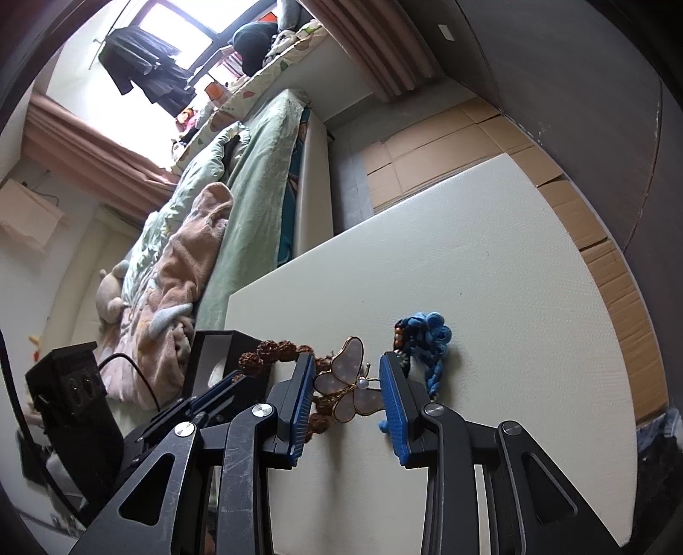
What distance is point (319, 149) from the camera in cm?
106.8

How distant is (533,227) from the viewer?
0.164m

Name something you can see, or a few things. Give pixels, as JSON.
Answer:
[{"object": "pearly butterfly brooch", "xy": [348, 384]}]

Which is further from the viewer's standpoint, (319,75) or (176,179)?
(176,179)

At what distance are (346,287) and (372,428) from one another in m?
0.137

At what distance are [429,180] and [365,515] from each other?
0.945m

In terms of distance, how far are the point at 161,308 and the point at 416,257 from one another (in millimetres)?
492

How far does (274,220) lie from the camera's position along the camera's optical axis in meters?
0.602

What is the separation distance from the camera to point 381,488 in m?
0.158

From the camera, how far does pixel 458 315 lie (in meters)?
0.183

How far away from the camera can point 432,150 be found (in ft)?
2.937

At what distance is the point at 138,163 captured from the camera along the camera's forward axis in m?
1.330

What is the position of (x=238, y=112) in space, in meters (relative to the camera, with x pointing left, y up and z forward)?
(0.669, 1.134, 1.261)

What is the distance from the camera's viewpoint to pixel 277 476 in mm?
213

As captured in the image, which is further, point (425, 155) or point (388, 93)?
point (388, 93)

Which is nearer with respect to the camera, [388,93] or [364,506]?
[364,506]

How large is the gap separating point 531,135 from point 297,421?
1.045 m

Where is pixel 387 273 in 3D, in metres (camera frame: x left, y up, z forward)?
(-0.039, 0.018, 0.238)
